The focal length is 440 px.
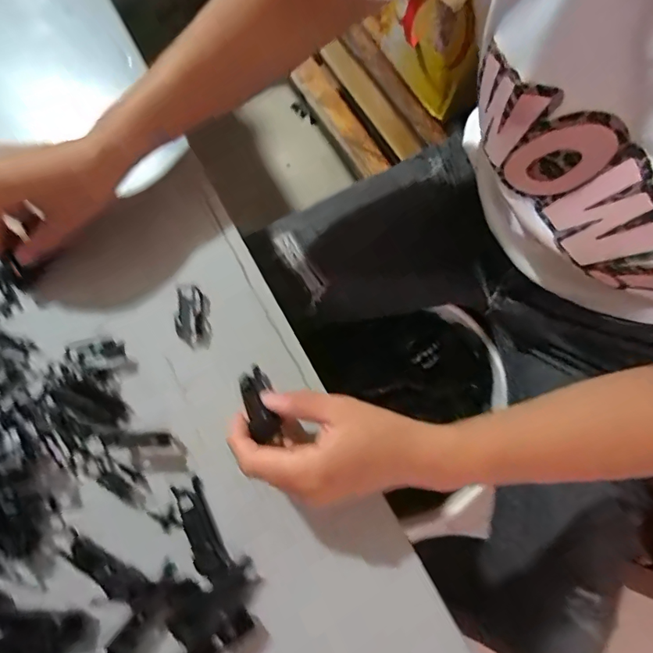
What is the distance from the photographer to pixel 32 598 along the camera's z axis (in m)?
0.30

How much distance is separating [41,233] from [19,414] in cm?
14.0

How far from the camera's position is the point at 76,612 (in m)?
0.30

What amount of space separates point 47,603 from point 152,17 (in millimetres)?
1197

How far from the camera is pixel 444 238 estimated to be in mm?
474

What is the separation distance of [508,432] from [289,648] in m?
0.26

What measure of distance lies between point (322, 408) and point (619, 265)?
0.20 m

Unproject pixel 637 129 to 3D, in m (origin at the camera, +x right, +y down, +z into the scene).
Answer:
(0.161, -0.102, 0.228)

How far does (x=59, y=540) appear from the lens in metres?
0.31

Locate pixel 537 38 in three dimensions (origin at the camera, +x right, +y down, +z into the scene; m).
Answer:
(0.108, -0.148, 0.226)

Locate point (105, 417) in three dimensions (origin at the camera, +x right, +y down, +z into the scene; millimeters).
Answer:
(-169, 69, 336)

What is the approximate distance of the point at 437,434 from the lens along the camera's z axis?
0.29m

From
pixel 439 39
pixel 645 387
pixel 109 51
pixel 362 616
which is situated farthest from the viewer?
pixel 109 51

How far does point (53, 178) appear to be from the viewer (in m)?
0.33

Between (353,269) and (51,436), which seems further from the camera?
(353,269)

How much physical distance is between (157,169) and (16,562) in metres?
0.31

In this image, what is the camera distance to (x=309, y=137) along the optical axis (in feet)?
3.30

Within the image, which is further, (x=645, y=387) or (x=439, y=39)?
(x=439, y=39)

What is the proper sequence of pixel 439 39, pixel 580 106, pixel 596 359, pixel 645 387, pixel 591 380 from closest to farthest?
pixel 580 106 < pixel 645 387 < pixel 591 380 < pixel 596 359 < pixel 439 39

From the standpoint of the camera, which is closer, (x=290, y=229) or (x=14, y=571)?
(x=14, y=571)

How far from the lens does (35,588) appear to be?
30.7 centimetres

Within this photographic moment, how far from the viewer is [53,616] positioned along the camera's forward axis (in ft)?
0.99

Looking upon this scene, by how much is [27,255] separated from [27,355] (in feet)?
0.26
